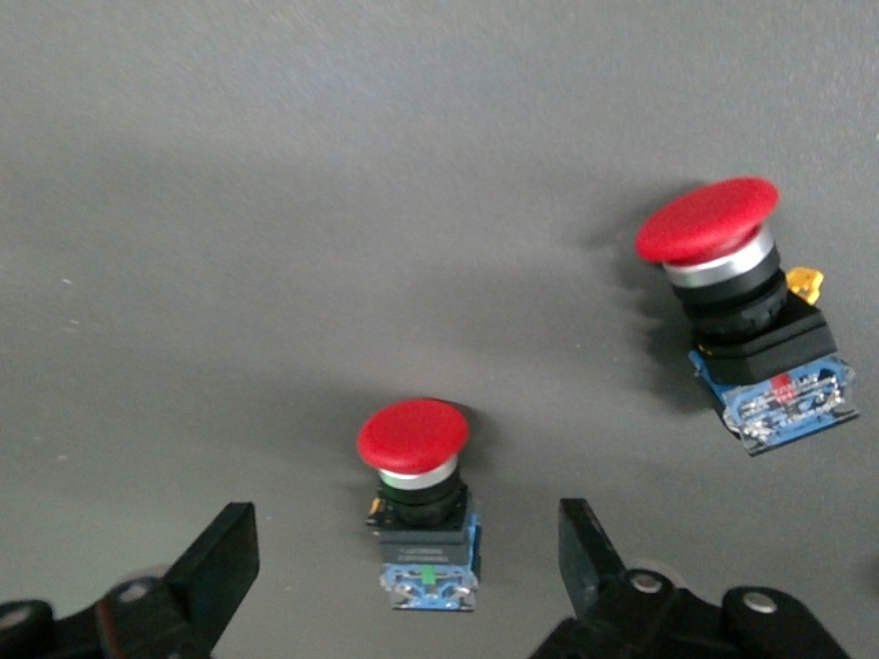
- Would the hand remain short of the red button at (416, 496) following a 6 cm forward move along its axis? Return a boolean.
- false
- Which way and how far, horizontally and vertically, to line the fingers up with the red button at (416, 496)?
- right by 0.1 cm, up by 0.4 cm
